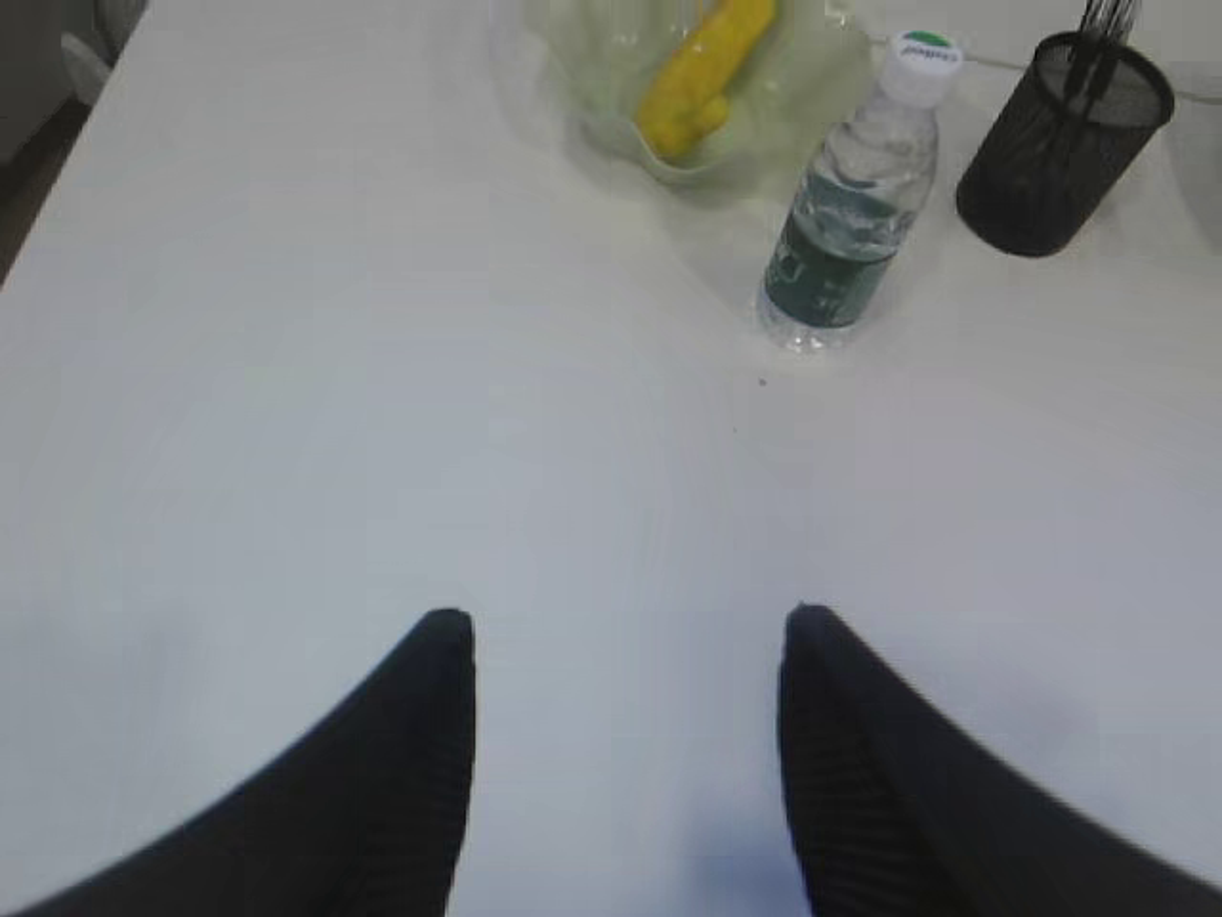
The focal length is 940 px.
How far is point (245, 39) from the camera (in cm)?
60.0
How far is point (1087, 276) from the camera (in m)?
0.594
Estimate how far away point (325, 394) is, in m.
0.476
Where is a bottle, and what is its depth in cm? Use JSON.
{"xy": [867, 182], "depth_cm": 43.1}
